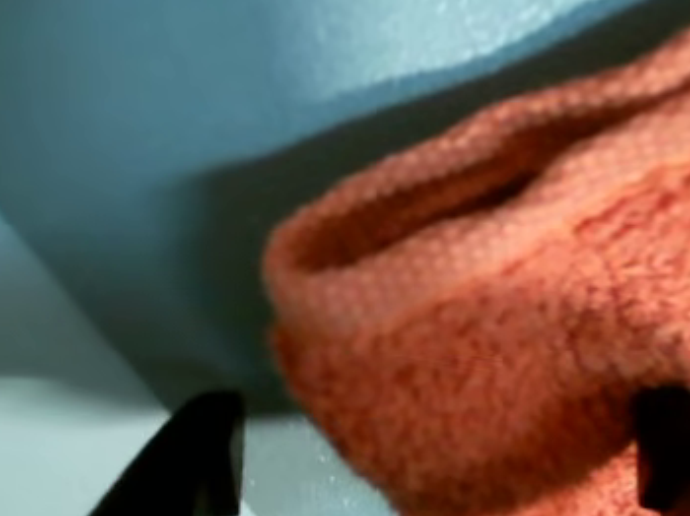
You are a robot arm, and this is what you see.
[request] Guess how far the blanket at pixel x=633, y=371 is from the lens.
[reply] Around 112 millimeters
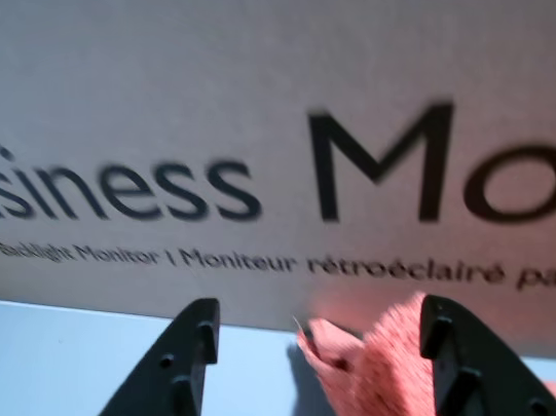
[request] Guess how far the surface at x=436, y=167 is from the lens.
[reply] Around 156 millimeters
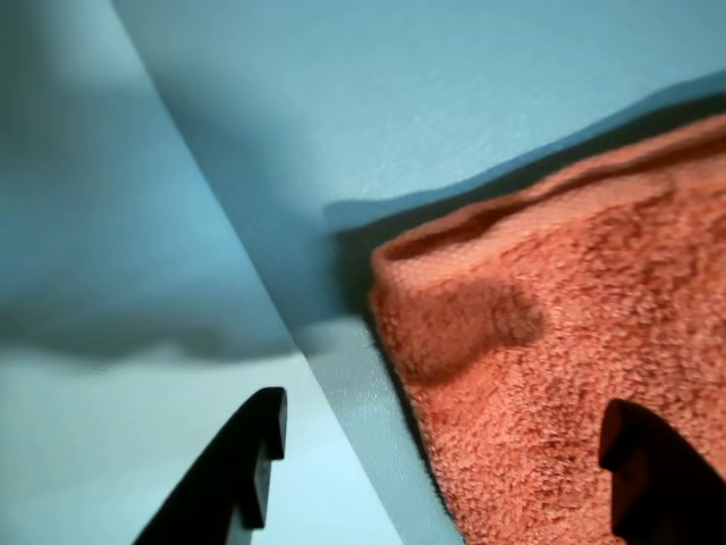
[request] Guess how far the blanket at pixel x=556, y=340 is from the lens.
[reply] Around 129 millimeters
